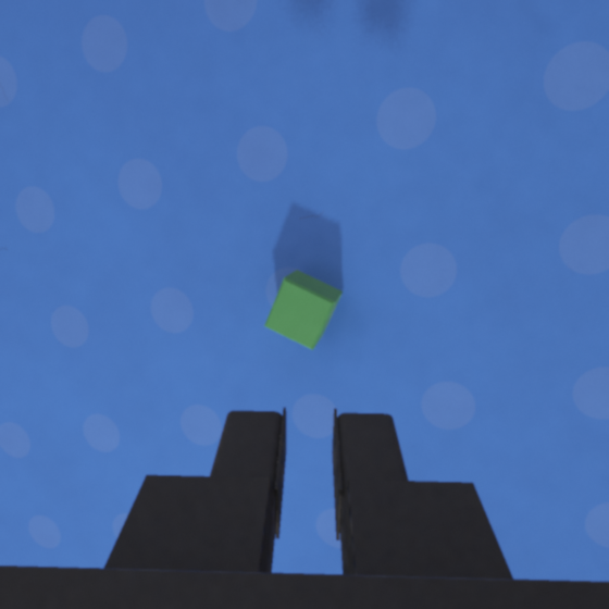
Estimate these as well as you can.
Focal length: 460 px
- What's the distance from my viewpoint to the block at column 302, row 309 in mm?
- about 177 millimeters
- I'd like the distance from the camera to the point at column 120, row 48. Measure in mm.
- about 193 millimeters
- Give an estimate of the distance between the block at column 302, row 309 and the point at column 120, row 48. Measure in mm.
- about 135 millimeters
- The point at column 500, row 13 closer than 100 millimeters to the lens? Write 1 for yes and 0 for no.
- 0
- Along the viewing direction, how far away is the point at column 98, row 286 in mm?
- about 222 millimeters
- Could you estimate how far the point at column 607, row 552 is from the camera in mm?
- about 193 millimeters
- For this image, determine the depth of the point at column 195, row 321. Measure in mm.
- about 214 millimeters
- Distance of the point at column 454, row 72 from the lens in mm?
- about 166 millimeters
